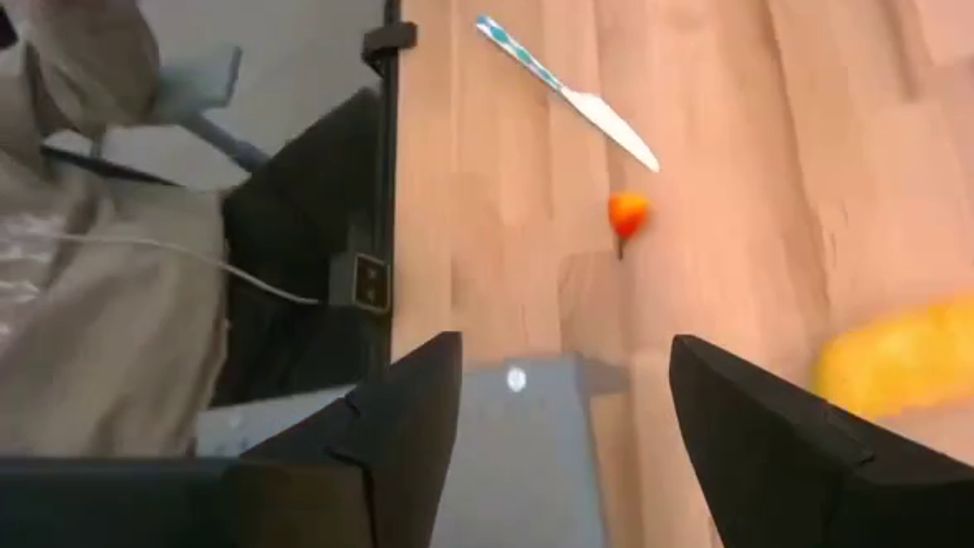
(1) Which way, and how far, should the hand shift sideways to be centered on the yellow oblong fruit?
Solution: right 212mm
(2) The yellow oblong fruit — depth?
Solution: ~291mm
